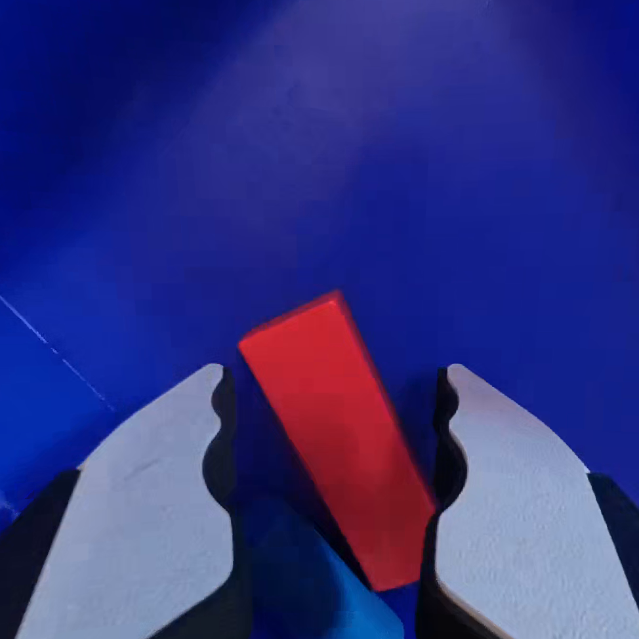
Need depth of the blue bin near (321,49) from the camera. Use centimetres. Use a full sentence.
The z-distance from the camera to the blue bin near (321,49) is 14.1 centimetres.
What distance is the spot at pixel (545,441) from the camera at, in centimetres? Use a full sentence.
Along the camera's viewing axis, the spot at pixel (545,441) is 9.6 centimetres out.
Let me know the depth of the spot at pixel (277,226). Use centimetres. Use a full sentence.
The range from the camera to the spot at pixel (277,226) is 15.0 centimetres.
